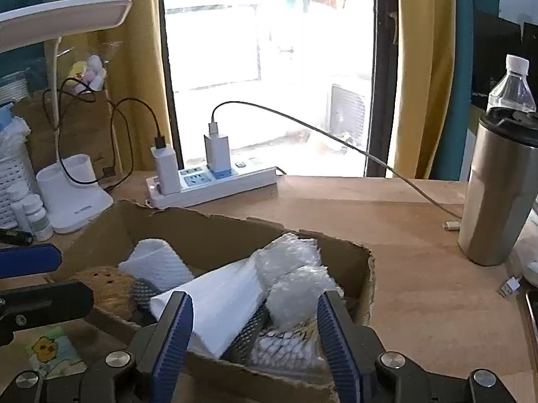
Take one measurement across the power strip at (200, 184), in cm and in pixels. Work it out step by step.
Real span ≈ 18.9 cm
Edges: (149, 197), (273, 166)
Span in the image = √((273 − 149)² + (197 − 166)²) = 128 px
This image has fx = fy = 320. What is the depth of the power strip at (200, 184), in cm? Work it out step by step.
Distance = focal length × real span ÷ span in the image = 320 × 18.9 ÷ 128 = 47.2 cm
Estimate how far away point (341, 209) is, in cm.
42.5
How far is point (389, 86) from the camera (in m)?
1.11
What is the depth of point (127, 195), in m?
0.49
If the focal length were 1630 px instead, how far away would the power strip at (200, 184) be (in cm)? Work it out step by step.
Distance = focal length × real span ÷ span in the image = 1630 × 18.9 ÷ 128 = 240.7 cm
